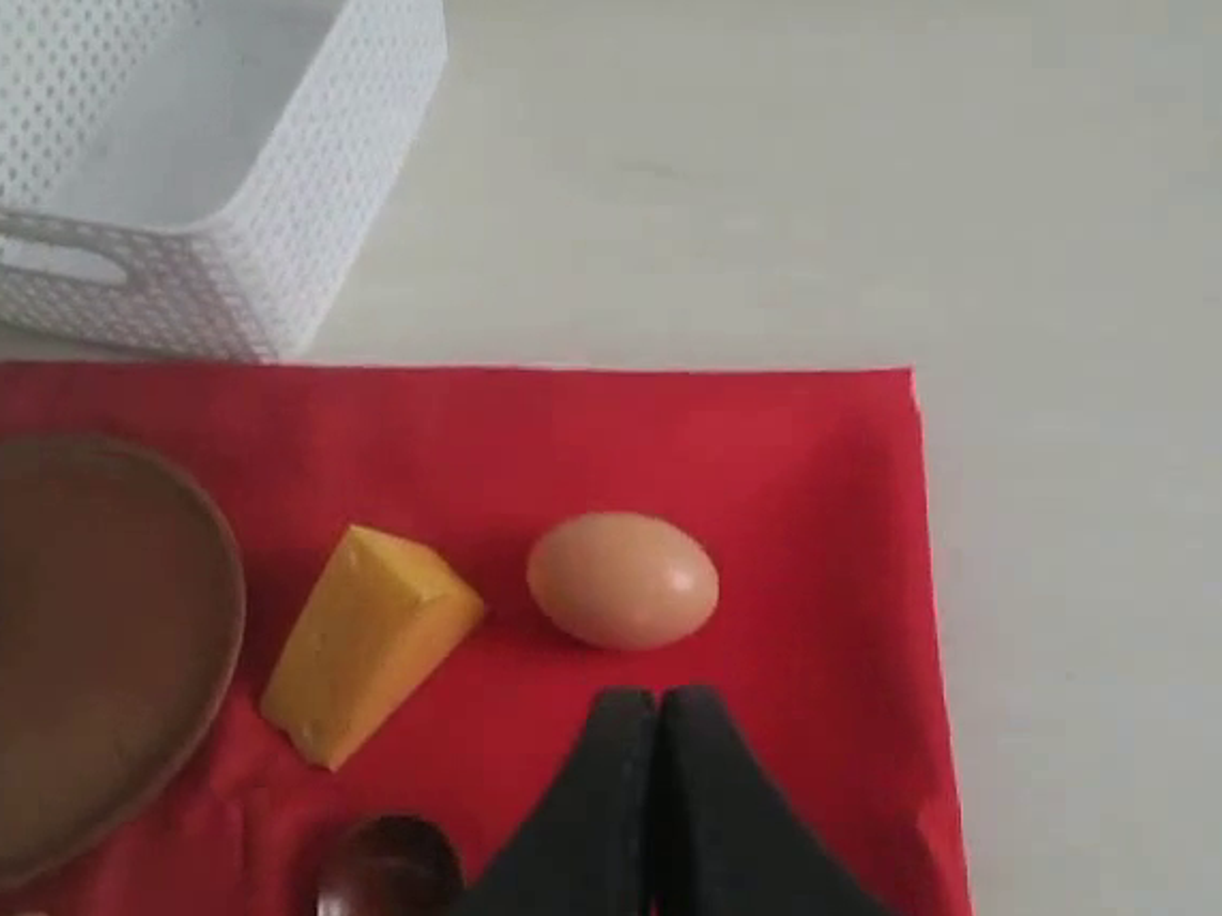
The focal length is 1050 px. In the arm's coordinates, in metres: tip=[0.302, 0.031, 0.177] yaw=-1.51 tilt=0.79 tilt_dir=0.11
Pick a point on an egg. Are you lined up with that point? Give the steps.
Egg: pixel (623, 581)
Spot straight below the gripper: (671, 883)
Gap right in the image ≈ -0.014 m
Gap up in the image ≈ 0.080 m
Image right, in the arm's axes = (cos(yaw), sin(yaw)) = (cos(-1.51), sin(-1.51)) = (0.061, -0.998)
Image up, in the arm's axes = (-sin(yaw), cos(yaw)) = (0.998, 0.061)
Move = gap right · image right + gap up · image up = -0.014 · (0.061, -0.998) + 0.080 · (0.998, 0.061) = (0.079, 0.019) m
Target = tip + move = (0.302, 0.031) + (0.079, 0.019) = (0.381, 0.050) m
Length of the move = √(0.079² + 0.019²) = 0.081 m
Lined up (within 0.02 m)? 0.081 ≥ 0.02, so no
